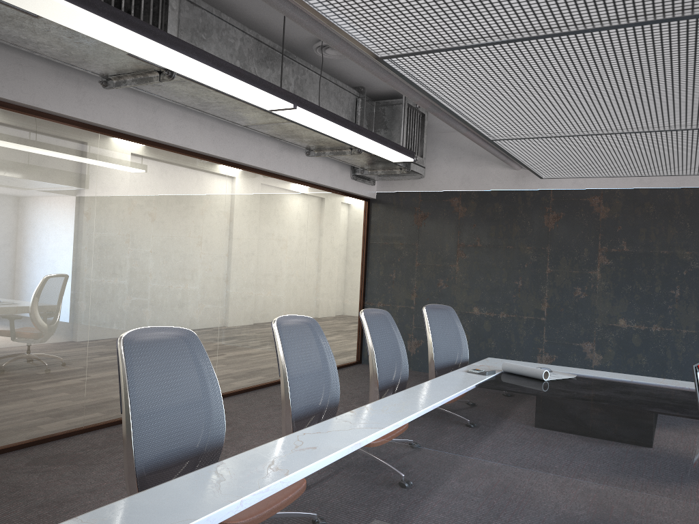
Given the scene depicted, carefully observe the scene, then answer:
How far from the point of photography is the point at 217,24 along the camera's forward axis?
443cm

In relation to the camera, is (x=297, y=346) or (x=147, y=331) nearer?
(x=147, y=331)

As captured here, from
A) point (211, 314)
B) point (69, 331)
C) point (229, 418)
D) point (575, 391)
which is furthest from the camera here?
point (211, 314)

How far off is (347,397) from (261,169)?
105 inches

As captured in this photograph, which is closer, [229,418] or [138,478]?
[138,478]

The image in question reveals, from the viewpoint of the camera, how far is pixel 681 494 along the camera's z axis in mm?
2007

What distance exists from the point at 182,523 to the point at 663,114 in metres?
2.96

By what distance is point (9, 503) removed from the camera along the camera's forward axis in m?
3.42

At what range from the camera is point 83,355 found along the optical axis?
189 inches

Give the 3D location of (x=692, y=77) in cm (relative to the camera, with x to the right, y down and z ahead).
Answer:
(145, -78, 255)

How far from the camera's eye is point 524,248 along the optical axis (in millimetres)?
7841

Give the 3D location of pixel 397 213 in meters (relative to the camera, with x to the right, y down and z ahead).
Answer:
(0.69, -0.69, 8.73)

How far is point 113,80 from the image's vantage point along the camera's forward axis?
14.0 ft

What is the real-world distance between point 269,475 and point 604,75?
2.10 meters

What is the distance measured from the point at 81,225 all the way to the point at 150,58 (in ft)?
6.91

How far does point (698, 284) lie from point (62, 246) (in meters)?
6.58

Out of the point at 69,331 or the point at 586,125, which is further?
the point at 69,331

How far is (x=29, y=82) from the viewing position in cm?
418

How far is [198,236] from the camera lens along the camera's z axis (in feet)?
19.3

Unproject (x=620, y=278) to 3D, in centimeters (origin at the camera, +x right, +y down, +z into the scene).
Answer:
(326, 20, 729)

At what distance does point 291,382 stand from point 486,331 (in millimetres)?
5543

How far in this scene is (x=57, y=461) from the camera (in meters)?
4.15

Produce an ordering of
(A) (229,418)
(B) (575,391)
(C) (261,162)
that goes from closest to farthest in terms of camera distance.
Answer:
(B) (575,391) → (A) (229,418) → (C) (261,162)
